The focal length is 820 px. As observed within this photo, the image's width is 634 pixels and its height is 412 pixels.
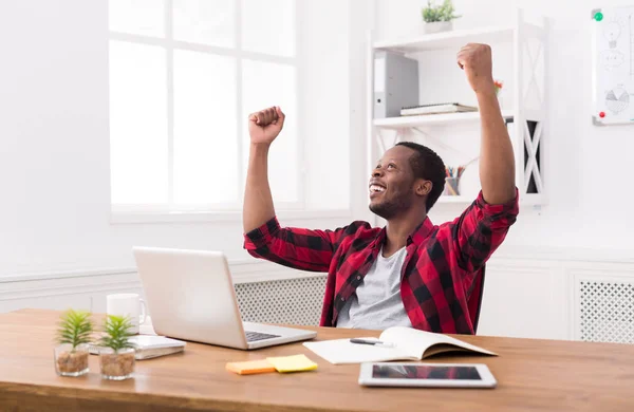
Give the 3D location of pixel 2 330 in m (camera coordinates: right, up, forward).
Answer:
(-0.77, -0.31, 2.02)

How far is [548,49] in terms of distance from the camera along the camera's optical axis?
3791mm

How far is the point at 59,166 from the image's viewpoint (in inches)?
124

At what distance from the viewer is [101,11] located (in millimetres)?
3283

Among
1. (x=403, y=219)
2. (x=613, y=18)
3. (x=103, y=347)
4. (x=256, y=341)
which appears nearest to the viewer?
(x=103, y=347)

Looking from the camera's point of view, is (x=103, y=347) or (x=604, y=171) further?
(x=604, y=171)

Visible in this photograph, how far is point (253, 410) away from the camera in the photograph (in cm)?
131

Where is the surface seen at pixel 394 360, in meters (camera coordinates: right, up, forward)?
(0.15, -0.30, 1.61)

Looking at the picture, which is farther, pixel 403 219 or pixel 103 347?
pixel 403 219

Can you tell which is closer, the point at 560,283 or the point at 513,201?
the point at 513,201

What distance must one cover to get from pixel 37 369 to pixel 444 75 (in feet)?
9.71

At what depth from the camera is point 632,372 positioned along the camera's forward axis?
1527mm

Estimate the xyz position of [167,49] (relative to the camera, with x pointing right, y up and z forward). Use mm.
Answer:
(-673, 707, 3697)

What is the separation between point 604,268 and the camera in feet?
11.4

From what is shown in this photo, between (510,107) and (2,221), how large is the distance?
229 centimetres

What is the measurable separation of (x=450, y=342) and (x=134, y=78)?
94.2 inches

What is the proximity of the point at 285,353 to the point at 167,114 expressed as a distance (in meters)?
2.17

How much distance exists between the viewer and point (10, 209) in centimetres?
301

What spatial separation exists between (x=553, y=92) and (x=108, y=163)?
2.02m

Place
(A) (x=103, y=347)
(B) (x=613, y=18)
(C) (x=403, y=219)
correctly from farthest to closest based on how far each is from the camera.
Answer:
(B) (x=613, y=18) > (C) (x=403, y=219) > (A) (x=103, y=347)

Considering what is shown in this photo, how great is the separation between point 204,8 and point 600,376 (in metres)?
2.87

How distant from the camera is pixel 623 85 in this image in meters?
3.55

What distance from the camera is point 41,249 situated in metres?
3.10
